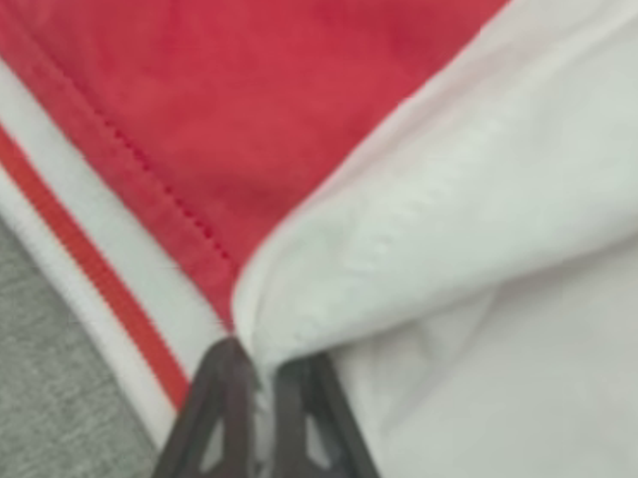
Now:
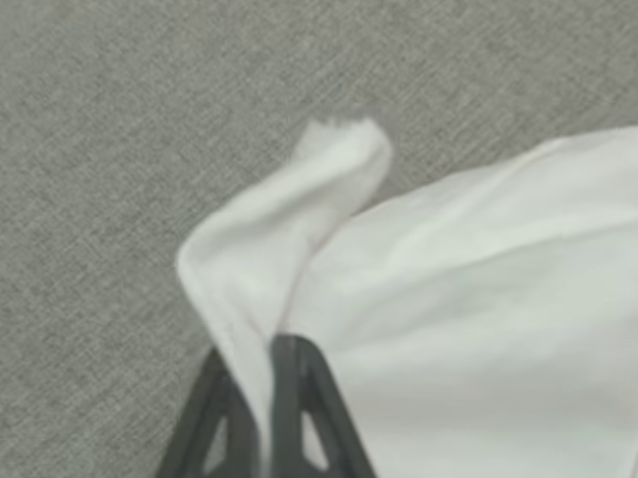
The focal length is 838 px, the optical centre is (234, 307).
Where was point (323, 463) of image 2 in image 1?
on the gripper
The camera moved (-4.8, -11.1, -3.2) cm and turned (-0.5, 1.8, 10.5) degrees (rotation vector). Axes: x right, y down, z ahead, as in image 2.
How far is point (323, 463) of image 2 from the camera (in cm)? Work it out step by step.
Same point in image 1: it moves with the camera, so can't triangulate
Estimated depth: about 8.8 cm
